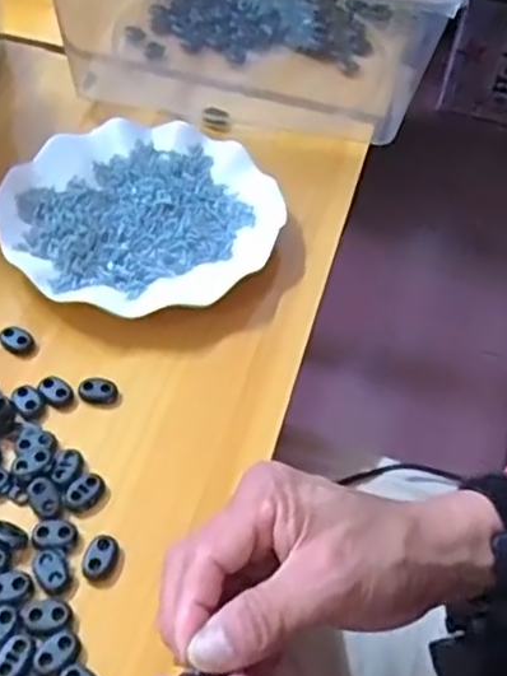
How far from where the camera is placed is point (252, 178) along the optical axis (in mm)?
548

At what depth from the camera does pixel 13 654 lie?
361 millimetres

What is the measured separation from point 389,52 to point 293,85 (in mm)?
121

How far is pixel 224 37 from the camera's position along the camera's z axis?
2.289 ft

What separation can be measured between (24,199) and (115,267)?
0.089 meters

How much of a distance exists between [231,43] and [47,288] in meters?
0.345

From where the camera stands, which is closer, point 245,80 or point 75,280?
point 75,280

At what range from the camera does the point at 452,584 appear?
1.162 feet

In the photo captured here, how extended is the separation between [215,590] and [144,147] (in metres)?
0.346

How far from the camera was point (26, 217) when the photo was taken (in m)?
0.508

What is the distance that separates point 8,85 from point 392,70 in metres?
0.355

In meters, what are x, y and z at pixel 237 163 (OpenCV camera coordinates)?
(-0.012, -0.127, 0.559)

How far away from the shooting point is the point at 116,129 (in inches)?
22.59

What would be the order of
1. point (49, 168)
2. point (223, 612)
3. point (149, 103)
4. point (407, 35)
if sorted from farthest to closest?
1. point (407, 35)
2. point (149, 103)
3. point (49, 168)
4. point (223, 612)

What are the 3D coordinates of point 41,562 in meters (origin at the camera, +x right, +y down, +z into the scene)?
(-0.101, 0.106, 0.387)

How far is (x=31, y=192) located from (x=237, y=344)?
17.8 cm

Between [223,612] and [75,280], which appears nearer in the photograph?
[223,612]

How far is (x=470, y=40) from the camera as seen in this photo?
1.456m

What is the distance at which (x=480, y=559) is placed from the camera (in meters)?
0.354

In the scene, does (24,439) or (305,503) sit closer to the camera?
(305,503)

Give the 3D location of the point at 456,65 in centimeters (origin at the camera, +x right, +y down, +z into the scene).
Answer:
(40.6, -54.4, 152.3)

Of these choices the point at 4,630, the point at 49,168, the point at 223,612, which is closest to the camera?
the point at 223,612

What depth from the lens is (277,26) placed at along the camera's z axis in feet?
2.297
